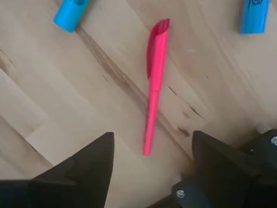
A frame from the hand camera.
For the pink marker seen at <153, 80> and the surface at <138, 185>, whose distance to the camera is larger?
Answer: the surface at <138, 185>
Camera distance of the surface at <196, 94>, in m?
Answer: 0.196 m
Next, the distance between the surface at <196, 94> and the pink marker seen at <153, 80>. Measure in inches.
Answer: 1.8 in
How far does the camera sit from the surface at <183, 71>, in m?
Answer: 0.188 m
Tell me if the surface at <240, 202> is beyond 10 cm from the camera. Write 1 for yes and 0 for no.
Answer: 0
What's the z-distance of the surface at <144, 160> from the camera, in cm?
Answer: 22.6 cm
